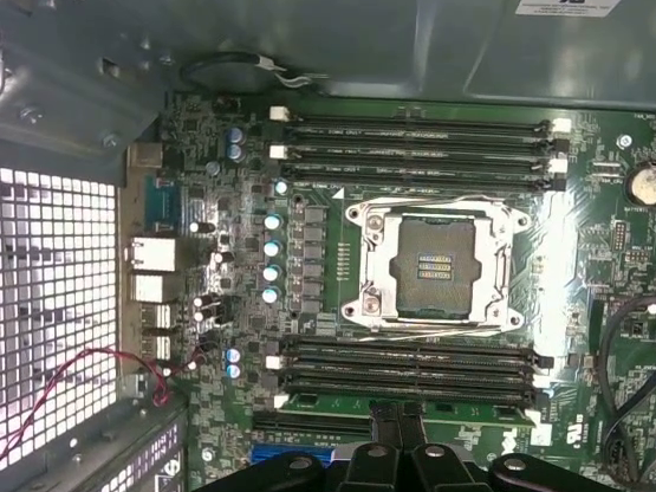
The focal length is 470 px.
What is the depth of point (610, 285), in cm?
26.2
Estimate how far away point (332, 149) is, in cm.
26.1
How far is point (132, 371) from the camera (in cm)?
25.4
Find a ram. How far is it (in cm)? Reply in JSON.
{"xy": [355, 405], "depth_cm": 27.2}
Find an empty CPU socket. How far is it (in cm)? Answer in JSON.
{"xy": [430, 269], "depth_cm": 26.4}
